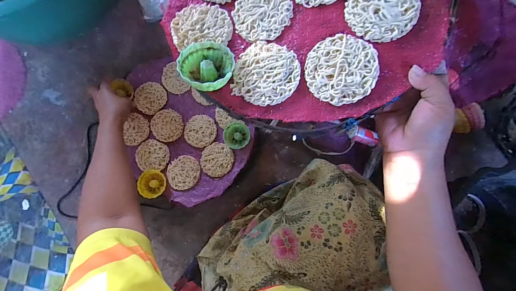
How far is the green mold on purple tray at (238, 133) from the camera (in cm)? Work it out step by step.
Endpoints: (236, 121), (236, 149)
Real size ≈ 6.6 cm
Apparent size = 149 − 121 = 28 px
Focal length ≈ 230 px
Distance = focal length × real size / apparent size = 230 × 6.6 / 28 = 54.2 cm
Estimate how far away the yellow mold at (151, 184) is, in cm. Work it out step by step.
Endpoints: (136, 184), (166, 184)
Real size ≈ 6.7 cm
Apparent size = 166 − 136 = 30 px
Distance = focal length × real size / apparent size = 230 × 6.7 / 30 = 51.4 cm
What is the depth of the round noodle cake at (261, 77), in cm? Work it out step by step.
Endpoints: (233, 73), (300, 73)
Real size ≈ 7.8 cm
Apparent size = 300 − 233 = 67 px
Distance = focal length × real size / apparent size = 230 × 7.8 / 67 = 26.8 cm
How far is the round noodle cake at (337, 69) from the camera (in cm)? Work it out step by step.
Endpoints: (303, 68), (379, 68)
Real size ≈ 8.3 cm
Apparent size = 379 − 303 = 76 px
Distance = focal length × real size / apparent size = 230 × 8.3 / 76 = 25.1 cm
